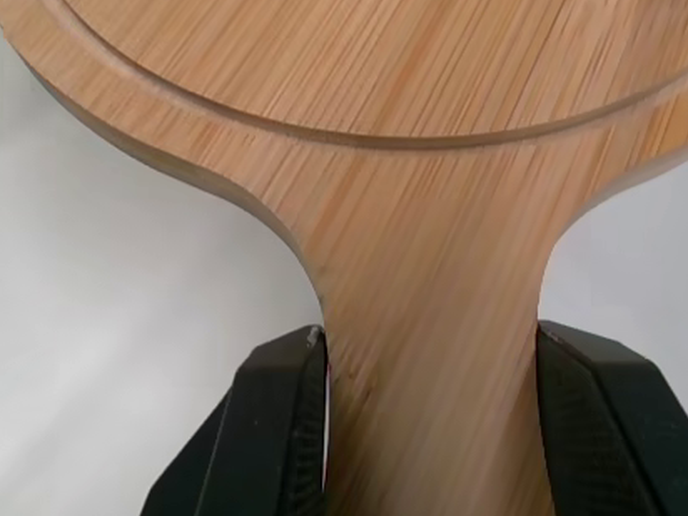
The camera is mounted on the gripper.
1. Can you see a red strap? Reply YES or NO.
NO.
2. how much deeper in the frame is the spot at pixel [177, 313] than the spot at pixel [424, 388]
It's 0.111 meters deeper.
